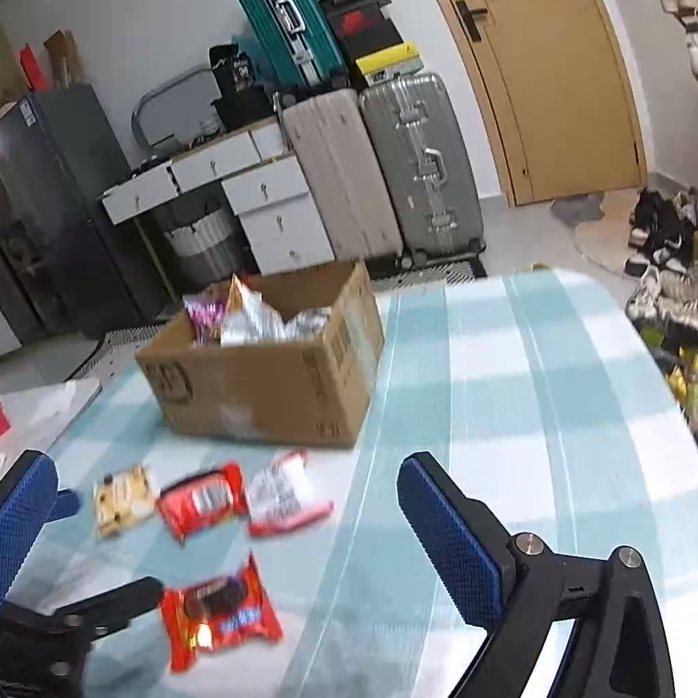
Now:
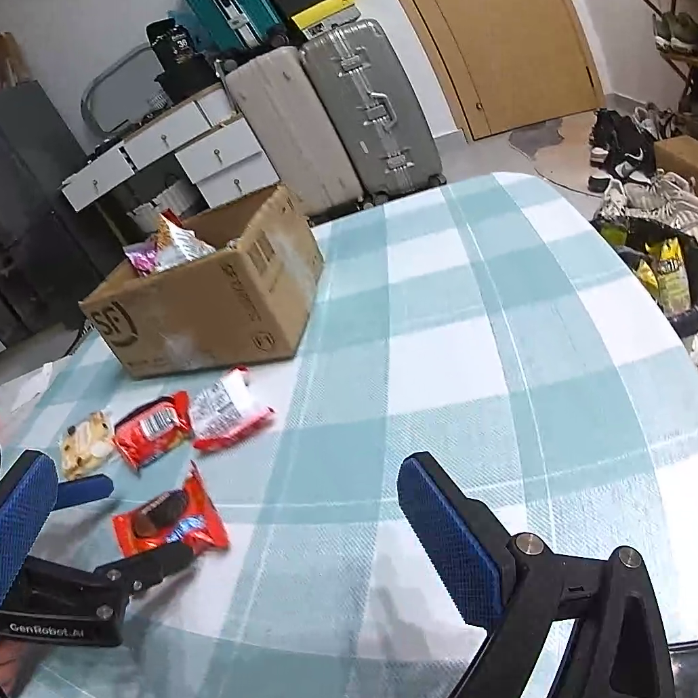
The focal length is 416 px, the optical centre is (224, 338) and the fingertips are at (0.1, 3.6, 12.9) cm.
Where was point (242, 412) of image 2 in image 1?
[302, 503]
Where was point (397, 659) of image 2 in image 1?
out of view
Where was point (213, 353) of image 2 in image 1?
[270, 430]
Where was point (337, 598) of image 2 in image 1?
[382, 697]
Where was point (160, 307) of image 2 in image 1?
[225, 377]
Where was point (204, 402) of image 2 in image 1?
[263, 485]
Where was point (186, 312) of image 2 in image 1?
[251, 387]
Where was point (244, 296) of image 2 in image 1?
[319, 386]
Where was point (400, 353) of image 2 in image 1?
[459, 460]
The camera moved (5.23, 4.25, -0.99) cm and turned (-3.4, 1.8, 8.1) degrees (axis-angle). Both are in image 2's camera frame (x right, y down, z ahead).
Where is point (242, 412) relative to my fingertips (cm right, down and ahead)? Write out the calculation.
Match in image 1: (302, 503)
Lens distortion: too large to triangulate
Depth by eye ≈ 31.2 cm
Right of the camera = (x - centre x) × depth / focal length = (242 - 224) × 31.2 / 416 = 1.4 cm
Down from the camera = (y - centre y) × depth / focal length = (412 - 338) × 31.2 / 416 = 5.5 cm
From the fingertips = (right, down, depth) - fingertips = (1.4, 5.5, 31.2) - (0.1, 3.6, 12.9) = (1.3, 1.9, 18.3) cm
Would closing now pinch that exact spot? no
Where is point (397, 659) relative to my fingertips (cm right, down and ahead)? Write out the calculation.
Match in image 1: out of view, so can't triangulate
Depth by eye ≈ 13.7 cm
Right of the camera ≈ 8.0 cm
Down from the camera ≈ 14.9 cm
From the fingertips = (right, down, depth) - fingertips = (8.0, 14.9, 13.7) - (0.1, 3.6, 12.9) = (7.9, 11.3, 0.8) cm
Would closing now pinch that exact spot? no
